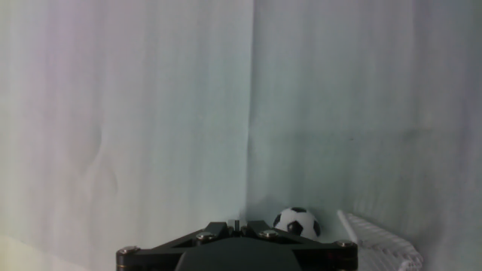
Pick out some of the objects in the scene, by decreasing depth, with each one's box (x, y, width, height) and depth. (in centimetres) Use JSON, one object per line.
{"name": "white plastic basket", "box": [338, 211, 85, 60], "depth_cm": 24.6}
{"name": "black and white ball", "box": [273, 207, 48, 33], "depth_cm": 23.9}

